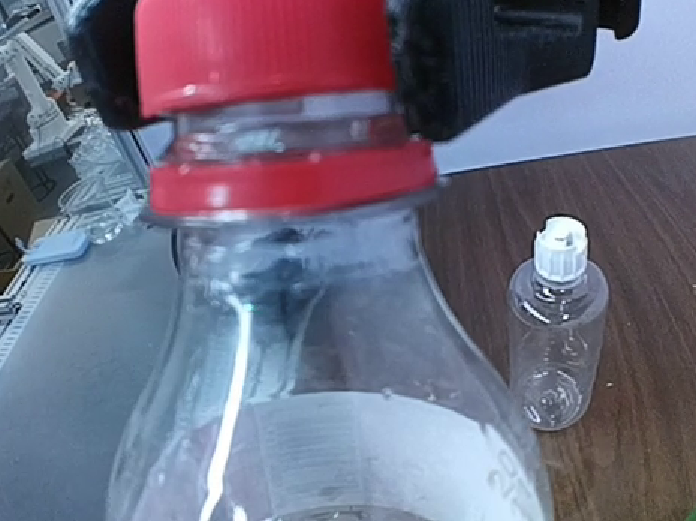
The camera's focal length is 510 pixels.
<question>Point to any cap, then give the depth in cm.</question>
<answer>column 267, row 30, 5 centimetres</answer>
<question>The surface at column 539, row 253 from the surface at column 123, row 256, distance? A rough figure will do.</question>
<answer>approximately 65 centimetres</answer>
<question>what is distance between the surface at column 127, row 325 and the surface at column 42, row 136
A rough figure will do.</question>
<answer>approximately 93 centimetres</answer>
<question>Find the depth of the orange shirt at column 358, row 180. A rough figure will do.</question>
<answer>orange shirt not found</answer>
